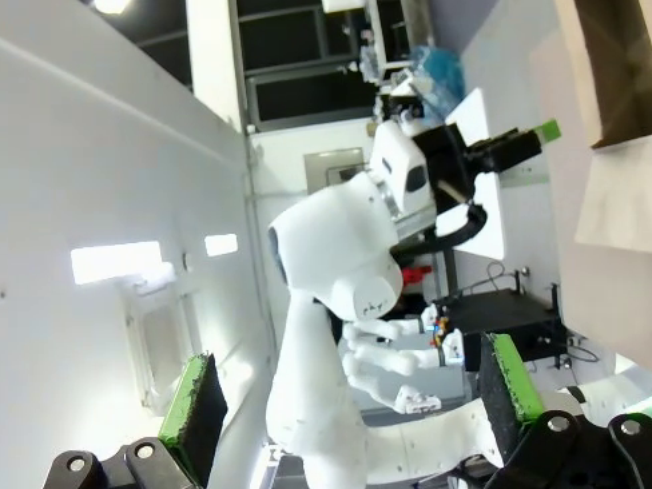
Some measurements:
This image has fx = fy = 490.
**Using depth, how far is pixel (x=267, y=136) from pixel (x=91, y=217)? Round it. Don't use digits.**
Two hundred thirty-nine centimetres.

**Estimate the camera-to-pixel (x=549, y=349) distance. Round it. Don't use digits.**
Two hundred twenty-six centimetres.

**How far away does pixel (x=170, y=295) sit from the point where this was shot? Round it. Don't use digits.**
Two hundred sixty-six centimetres.

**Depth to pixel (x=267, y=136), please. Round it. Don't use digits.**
Four hundred sixteen centimetres.

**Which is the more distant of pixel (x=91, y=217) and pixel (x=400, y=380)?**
Pixel (x=400, y=380).

